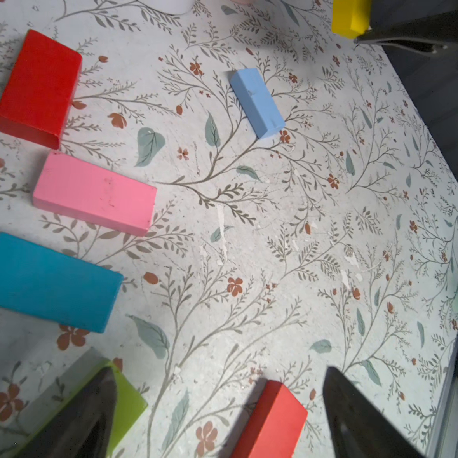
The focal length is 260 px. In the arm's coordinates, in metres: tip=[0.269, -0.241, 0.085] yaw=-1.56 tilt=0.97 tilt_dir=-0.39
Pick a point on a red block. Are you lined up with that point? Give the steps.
Red block: pixel (31, 114)
Spot straight below the gripper: (159, 368)
Gap right in the picture ≈ -0.089 m
Gap up in the picture ≈ 0.119 m
Picture right, in the arm's axes = (cos(yaw), sin(yaw)) = (cos(-1.56), sin(-1.56)) = (0.011, -1.000)
Picture up, in the arm's axes = (-sin(yaw), cos(yaw)) = (1.000, 0.011)
Move = gap right × picture right + gap up × picture up = -0.089 × (0.011, -1.000) + 0.119 × (1.000, 0.011) = (0.118, 0.090) m
Target = tip + move = (0.269, -0.241) + (0.118, 0.090) = (0.387, -0.151) m
Distance to move = √(0.118² + 0.090²) = 0.148 m
Lined up (within 0.02 m)? 0.148 ≥ 0.02, so no
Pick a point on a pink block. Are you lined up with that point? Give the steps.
Pink block: pixel (80, 191)
Spot straight below the gripper: (159, 368)
Gap right in the picture ≈ -0.058 m
Gap up in the picture ≈ 0.085 m
Picture right, in the arm's axes = (cos(yaw), sin(yaw)) = (cos(-1.56), sin(-1.56)) = (0.011, -1.000)
Picture up, in the arm's axes = (-sin(yaw), cos(yaw)) = (1.000, 0.011)
Move = gap right × picture right + gap up × picture up = -0.058 × (0.011, -1.000) + 0.085 × (1.000, 0.011) = (0.084, 0.059) m
Target = tip + move = (0.269, -0.241) + (0.084, 0.059) = (0.353, -0.182) m
Distance to move = √(0.084² + 0.059²) = 0.103 m
Lined up (within 0.02 m)? 0.103 ≥ 0.02, so no
